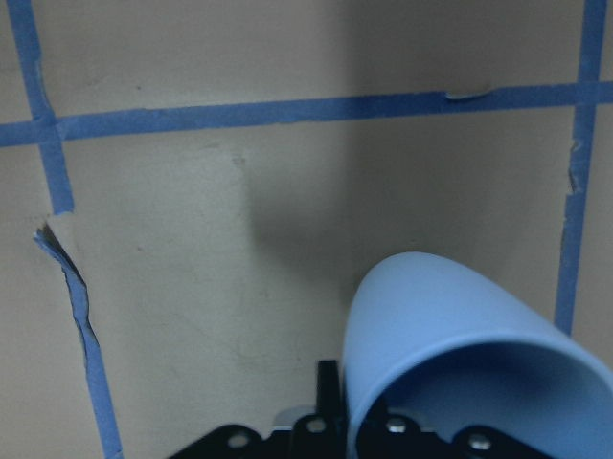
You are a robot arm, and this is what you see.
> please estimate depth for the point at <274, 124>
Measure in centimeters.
19.9 centimeters
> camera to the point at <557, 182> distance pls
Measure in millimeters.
211 millimeters
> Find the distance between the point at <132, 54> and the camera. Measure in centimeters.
18.9 centimeters
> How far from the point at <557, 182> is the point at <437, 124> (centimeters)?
6.6 centimeters
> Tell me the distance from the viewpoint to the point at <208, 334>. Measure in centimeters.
22.6 centimeters
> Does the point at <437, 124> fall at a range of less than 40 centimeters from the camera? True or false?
true
